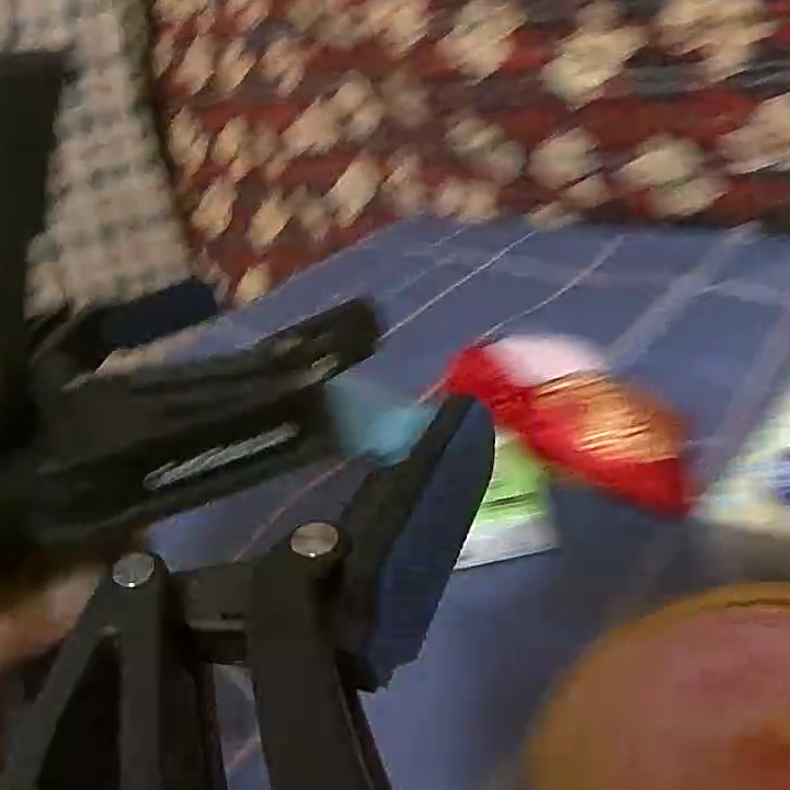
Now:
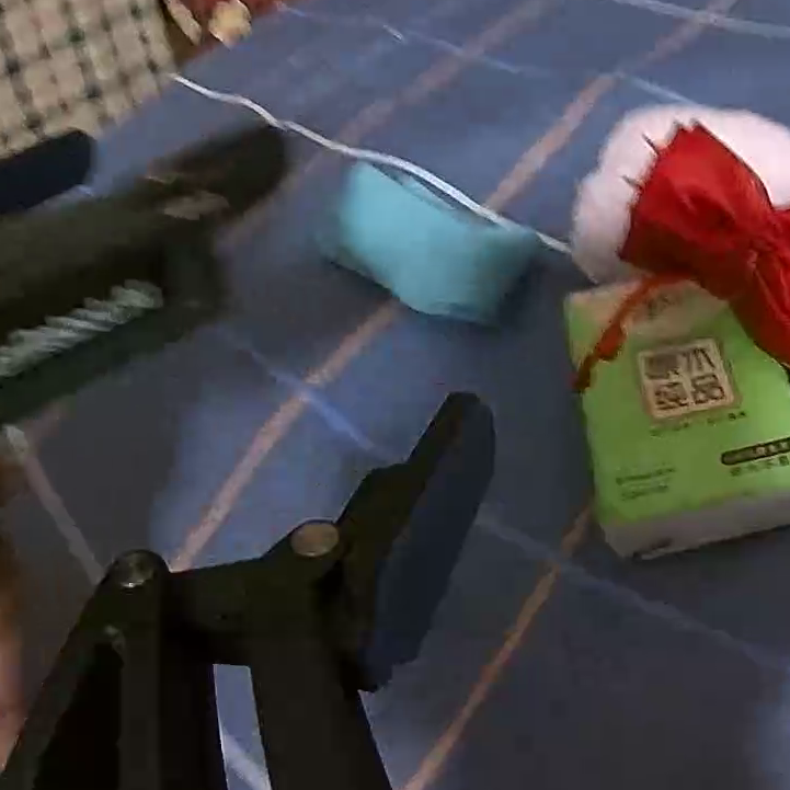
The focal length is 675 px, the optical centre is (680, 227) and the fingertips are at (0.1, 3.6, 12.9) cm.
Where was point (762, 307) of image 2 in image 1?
[524, 436]
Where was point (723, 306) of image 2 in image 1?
[512, 440]
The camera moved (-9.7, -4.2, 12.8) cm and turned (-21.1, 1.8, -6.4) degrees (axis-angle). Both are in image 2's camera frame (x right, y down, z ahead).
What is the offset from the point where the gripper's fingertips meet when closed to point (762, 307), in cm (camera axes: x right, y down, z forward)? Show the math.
Same point in image 1: (524, 436)
Lens distortion: small
With the camera's turn undone = (524, 436) rotated by (21.1, -1.8, 6.4) degrees = (500, 163)
Shift in x = 500 - 762 = -262 px
Pixels from centre = 500 - 680 = -180 px
Depth = (focal length * move right - pixels from centre * move ahead) / shift = (675 * (-9.7) - (-180) * 12.8) / (-262) = (-6547.5 - (-2304)) / (-262) = -4243.5 / (-262) = 16.2 cm
Right of the camera = (x - centre x) * depth / focal length = (762 - 680) * 16.2 / 675 = 2.0 cm
Down from the camera = (y - centre y) * depth / focal length = (307 - 227) * 16.2 / 675 = 1.9 cm
From the fingertips = (right, down, depth) - fingertips = (2.0, 1.9, 16.2) - (0.1, 3.6, 12.9) = (1.9, -1.7, 3.3) cm
Between the fingers? no
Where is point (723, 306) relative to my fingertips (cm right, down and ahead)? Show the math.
Same point in image 1: (512, 440)
Lens distortion: small
With the camera's turn undone = (512, 440) rotated by (21.1, -1.8, 6.4) degrees = (488, 165)
Shift in x = 488 - 723 = -235 px
Pixels from centre = 488 - 680 = -192 px
Depth = (focal length * move right - pixels from centre * move ahead) / shift = (675 * (-9.7) - (-192) * 12.8) / (-235) = (-6547.5 - (-2457.6)) / (-235) = -4089.9 / (-235) = 17.4 cm
Right of the camera = (x - centre x) * depth / focal length = (723 - 680) * 17.4 / 675 = 1.1 cm
Down from the camera = (y - centre y) * depth / focal length = (306 - 227) * 17.4 / 675 = 2.0 cm
From the fingertips = (right, down, depth) - fingertips = (1.1, 2.0, 17.4) - (0.1, 3.6, 12.9) = (1.0, -1.6, 4.5) cm
Between the fingers? no
